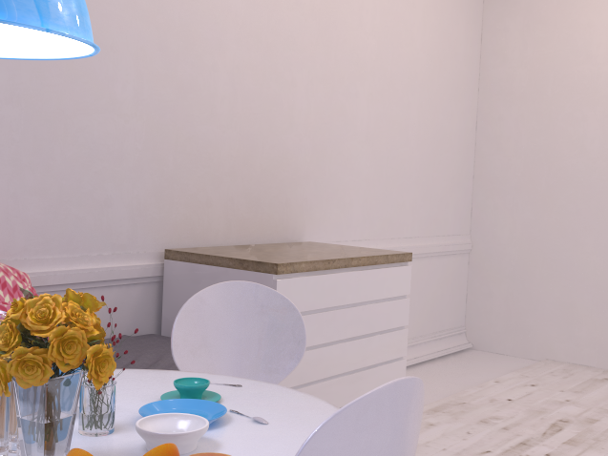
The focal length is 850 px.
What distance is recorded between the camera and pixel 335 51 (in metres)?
4.74

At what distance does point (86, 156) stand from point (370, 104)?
2.06 meters

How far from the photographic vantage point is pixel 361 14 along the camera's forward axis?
490cm

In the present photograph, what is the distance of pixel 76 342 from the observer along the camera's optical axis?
4.90ft

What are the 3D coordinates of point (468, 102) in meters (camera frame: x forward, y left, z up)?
(6.01, -1.18, 0.90)

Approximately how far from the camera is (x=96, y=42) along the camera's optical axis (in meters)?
3.50

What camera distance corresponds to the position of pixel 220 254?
12.1ft

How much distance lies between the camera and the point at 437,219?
579cm

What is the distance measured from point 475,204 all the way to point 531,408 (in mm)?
2002

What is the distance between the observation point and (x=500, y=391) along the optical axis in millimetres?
4875

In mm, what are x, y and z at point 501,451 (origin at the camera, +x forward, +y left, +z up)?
(3774, -892, -1012)

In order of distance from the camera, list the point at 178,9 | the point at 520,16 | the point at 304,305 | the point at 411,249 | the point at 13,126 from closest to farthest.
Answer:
the point at 13,126
the point at 304,305
the point at 178,9
the point at 411,249
the point at 520,16

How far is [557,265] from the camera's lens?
18.9ft

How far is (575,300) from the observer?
224 inches

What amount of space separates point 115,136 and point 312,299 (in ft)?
3.50

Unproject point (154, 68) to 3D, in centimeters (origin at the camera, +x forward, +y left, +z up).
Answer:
(374, 65, 70)

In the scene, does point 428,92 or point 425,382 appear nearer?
point 425,382

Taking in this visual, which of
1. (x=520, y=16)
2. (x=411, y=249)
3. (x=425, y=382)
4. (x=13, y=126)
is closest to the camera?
(x=13, y=126)

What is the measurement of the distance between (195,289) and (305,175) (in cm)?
118

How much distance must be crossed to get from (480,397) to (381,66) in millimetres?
2046

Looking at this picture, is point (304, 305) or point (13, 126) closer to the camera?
point (13, 126)

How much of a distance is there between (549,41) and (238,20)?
263cm
